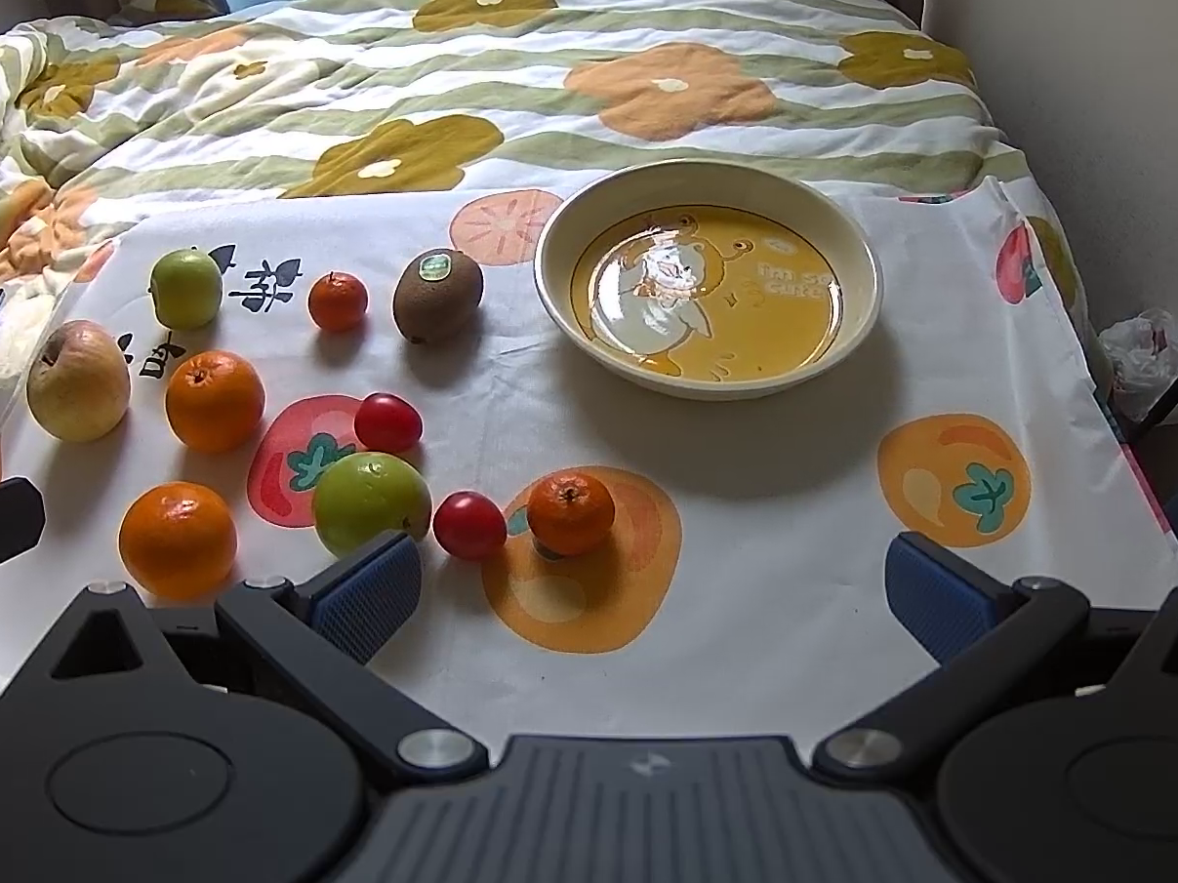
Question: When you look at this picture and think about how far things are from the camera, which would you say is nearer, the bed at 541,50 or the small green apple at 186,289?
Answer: The small green apple

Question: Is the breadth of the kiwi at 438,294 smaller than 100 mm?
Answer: Yep

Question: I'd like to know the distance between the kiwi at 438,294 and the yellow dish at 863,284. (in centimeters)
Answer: ~24.4 cm

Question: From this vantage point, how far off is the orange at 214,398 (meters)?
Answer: ~0.334 m

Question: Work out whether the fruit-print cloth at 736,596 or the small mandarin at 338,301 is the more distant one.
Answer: The small mandarin

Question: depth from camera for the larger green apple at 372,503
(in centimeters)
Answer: ~29.3 cm

